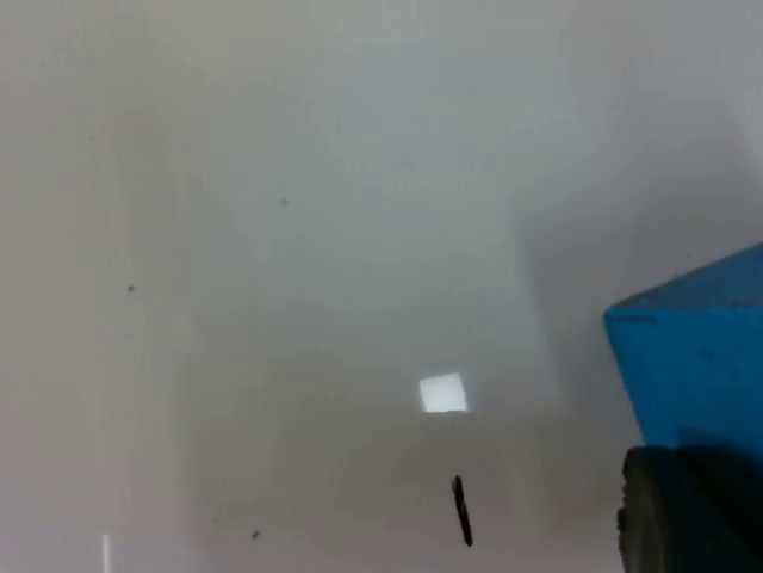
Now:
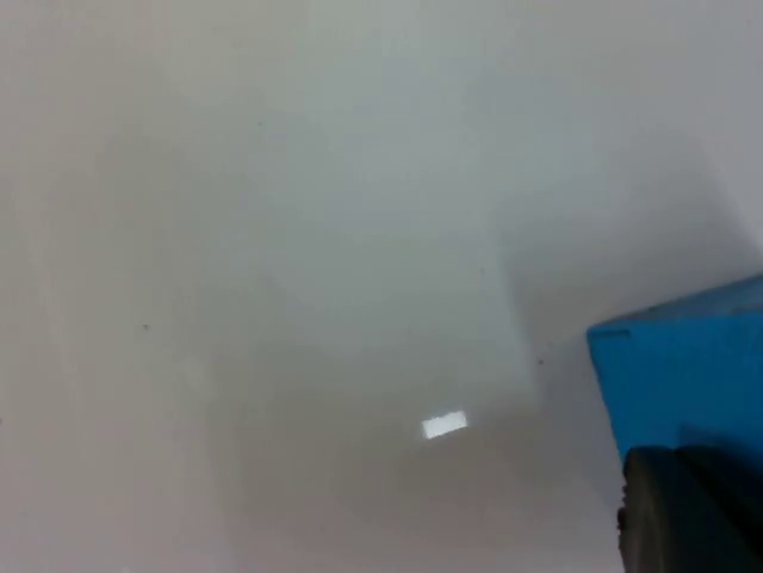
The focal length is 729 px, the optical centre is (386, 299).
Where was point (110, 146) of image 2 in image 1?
[238, 18]
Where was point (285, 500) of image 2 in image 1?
[400, 401]
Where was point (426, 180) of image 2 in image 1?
[555, 83]
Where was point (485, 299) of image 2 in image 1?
[608, 212]
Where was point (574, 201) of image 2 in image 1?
[701, 117]
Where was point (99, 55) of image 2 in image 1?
out of view
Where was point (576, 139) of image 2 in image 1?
[707, 52]
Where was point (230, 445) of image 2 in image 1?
[348, 342]
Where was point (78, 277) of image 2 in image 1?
[201, 155]
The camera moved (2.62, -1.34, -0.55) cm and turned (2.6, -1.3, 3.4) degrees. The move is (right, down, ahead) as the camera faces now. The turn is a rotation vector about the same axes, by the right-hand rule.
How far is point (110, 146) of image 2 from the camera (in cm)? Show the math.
Same point in image 1: (238, 18)
Lens distortion: small
Corrected for the turn = (238, 18) rotated by (-2.6, 1.3, -3.4) degrees = (242, 65)
Parallax in x = 242 - 110 = 132 px
Pixels from centre = 242 - 386 = -144 px
Depth = (focal length * move right - pixels from centre * move ahead) / parallax = (729 * 2.62 - (-144) * (-0.55)) / 132 = (1909.98 - 79.2) / 132 = 1830.78 / 132 = 13.9 cm
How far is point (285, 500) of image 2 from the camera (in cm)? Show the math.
Same point in image 1: (400, 401)
Lens distortion: small
Corrected for the turn = (400, 401) rotated by (-2.6, 1.3, -3.4) degrees = (424, 434)
Parallax in x = 424 - 285 = 139 px
Pixels from centre = 424 - 386 = 38 px
Depth = (focal length * move right - pixels from centre * move ahead) / parallax = (729 * 2.62 - 38 * (-0.55)) / 139 = (1909.98 - (-20.9)) / 139 = 1930.88 / 139 = 13.9 cm
